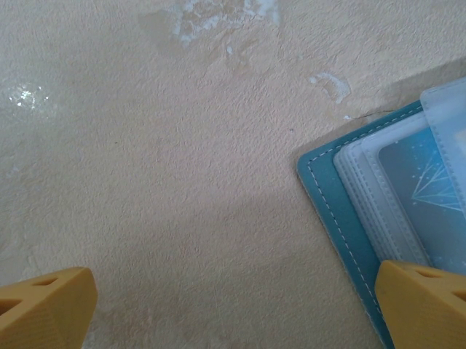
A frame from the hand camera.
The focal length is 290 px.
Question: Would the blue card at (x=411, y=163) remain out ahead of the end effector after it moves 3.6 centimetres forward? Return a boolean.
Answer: false

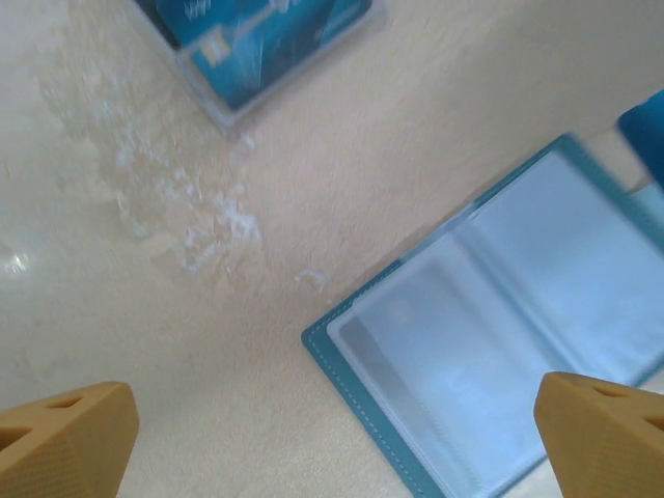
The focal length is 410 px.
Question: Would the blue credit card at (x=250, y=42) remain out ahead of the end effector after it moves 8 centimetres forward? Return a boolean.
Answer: true

